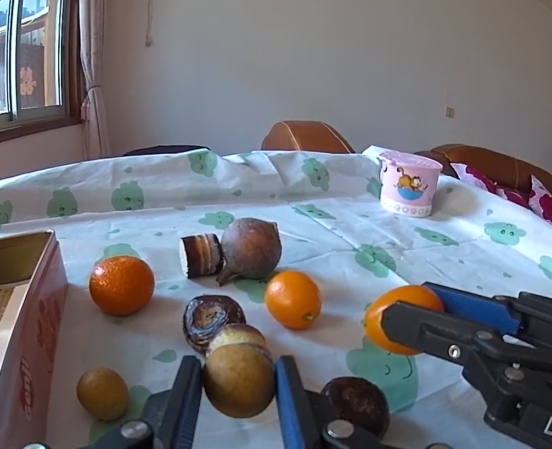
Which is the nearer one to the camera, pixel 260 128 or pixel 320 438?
pixel 320 438

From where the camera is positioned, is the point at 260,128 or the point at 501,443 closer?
the point at 501,443

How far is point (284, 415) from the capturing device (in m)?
0.086

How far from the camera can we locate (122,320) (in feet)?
0.657

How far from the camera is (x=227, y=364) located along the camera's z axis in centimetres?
10.5

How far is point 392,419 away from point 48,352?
0.634ft

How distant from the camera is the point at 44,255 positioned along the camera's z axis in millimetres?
184

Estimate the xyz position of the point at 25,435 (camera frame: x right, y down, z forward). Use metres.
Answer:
(-0.101, 0.082, 0.087)

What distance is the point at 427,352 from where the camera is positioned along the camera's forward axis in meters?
0.117

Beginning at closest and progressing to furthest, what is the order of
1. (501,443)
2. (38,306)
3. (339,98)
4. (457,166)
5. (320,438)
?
1. (320,438)
2. (501,443)
3. (38,306)
4. (457,166)
5. (339,98)

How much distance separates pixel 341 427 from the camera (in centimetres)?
7.3

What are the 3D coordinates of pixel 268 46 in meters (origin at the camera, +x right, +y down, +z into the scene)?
(-0.020, -1.381, 2.333)

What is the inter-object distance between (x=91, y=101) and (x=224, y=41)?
106.4 centimetres

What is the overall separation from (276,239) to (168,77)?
2492mm

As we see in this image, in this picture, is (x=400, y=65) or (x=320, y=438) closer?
(x=320, y=438)

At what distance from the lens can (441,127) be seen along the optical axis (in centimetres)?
264.8

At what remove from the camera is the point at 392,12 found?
228.6cm

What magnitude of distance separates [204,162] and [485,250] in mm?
412

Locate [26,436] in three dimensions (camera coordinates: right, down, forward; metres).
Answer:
(-0.101, 0.082, 0.087)

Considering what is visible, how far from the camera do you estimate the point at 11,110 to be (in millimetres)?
1331

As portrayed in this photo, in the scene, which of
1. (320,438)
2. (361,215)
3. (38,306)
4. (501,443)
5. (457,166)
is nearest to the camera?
(320,438)

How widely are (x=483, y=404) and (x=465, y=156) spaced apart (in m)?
2.805

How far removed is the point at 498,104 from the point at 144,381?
3.587 metres
